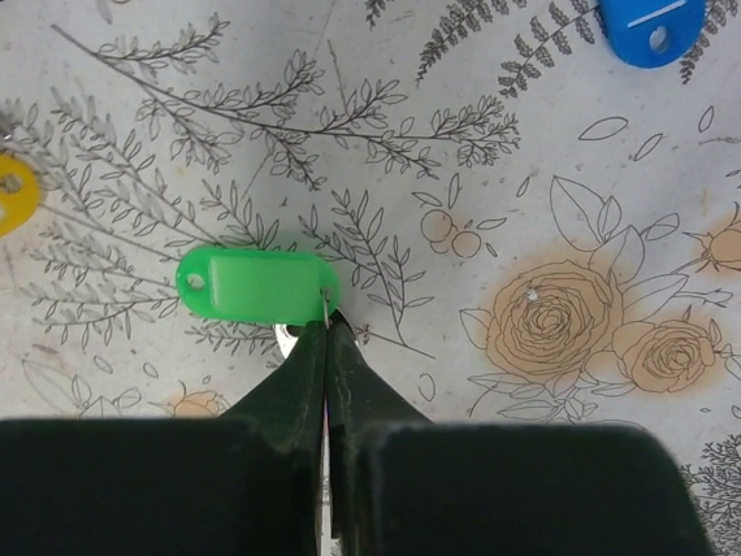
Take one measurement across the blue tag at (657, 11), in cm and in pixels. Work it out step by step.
True size ≈ 2.3 cm
Edge pixels: (602, 11), (703, 11)
Size in the image = 703 - 602 = 101 px
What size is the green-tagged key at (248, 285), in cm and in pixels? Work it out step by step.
True size ≈ 4.8 cm
Edge pixels: (175, 281), (339, 292)
Size in the image = √((339 - 175)² + (292 - 281)²) = 164 px
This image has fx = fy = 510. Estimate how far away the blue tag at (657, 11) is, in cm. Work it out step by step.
Distance = focal length · true size / size in the image = 510 · 2.3 / 101 = 11.6 cm
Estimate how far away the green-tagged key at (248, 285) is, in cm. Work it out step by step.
Distance = focal length · true size / size in the image = 510 · 4.8 / 164 = 14.9 cm
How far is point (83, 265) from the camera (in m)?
0.151
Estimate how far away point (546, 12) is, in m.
0.122
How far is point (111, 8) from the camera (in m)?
0.124
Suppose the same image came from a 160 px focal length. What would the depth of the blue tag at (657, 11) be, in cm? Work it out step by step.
Distance = focal length · true size / size in the image = 160 · 2.3 / 101 = 3.6 cm
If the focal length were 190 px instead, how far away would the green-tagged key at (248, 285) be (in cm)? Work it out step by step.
Distance = focal length · true size / size in the image = 190 · 4.8 / 164 = 5.6 cm
